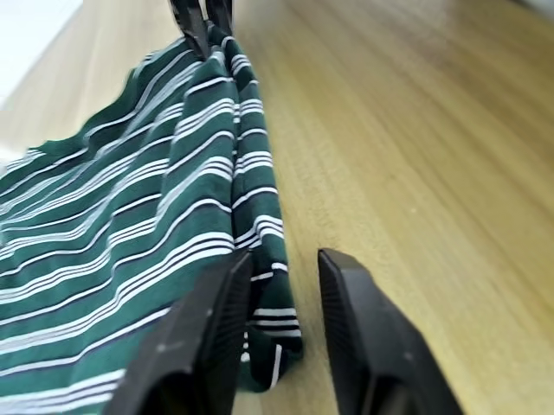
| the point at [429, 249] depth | 10.0 centimeters |
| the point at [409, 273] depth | 9.9 centimeters |
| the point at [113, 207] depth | 17.0 centimeters |
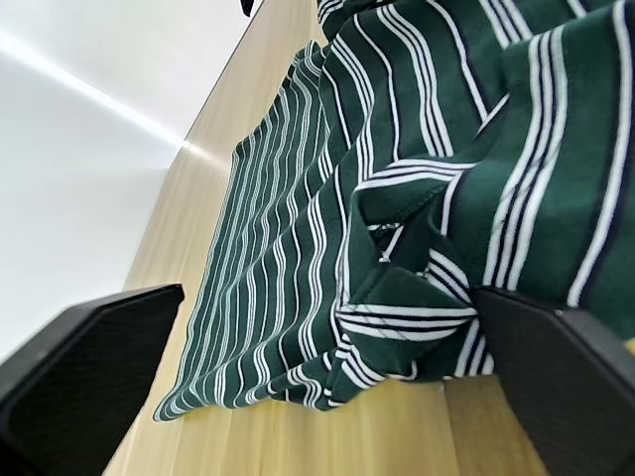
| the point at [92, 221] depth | 68.3 centimeters |
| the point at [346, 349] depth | 11.2 centimeters |
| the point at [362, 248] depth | 8.5 centimeters |
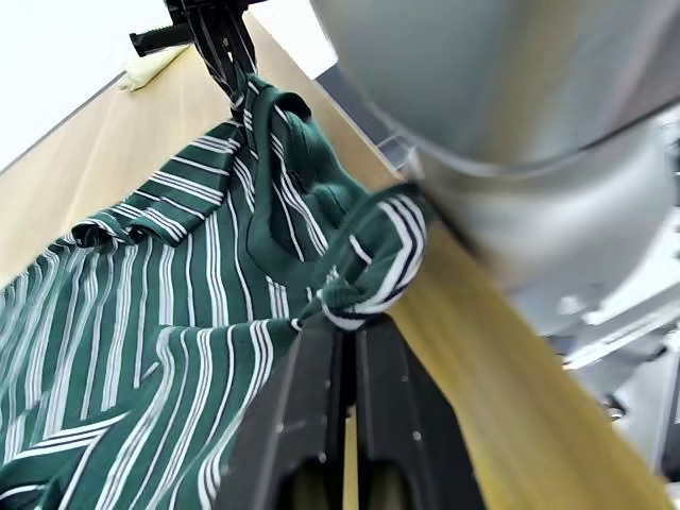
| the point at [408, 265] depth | 8.6 centimeters |
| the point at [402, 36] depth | 7.4 centimeters |
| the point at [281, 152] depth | 20.6 centimeters |
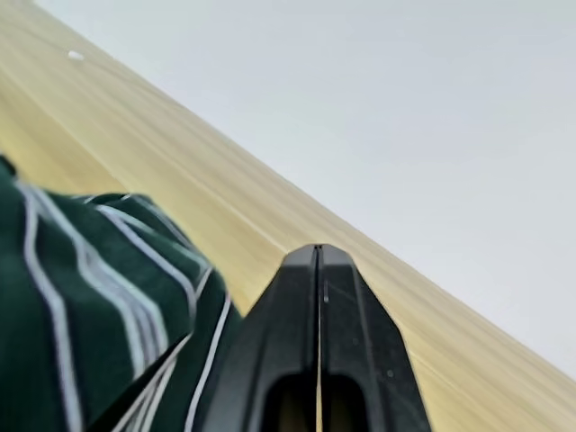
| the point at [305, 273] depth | 7.1 centimeters |
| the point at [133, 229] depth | 21.2 centimeters |
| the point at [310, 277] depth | 7.0 centimeters |
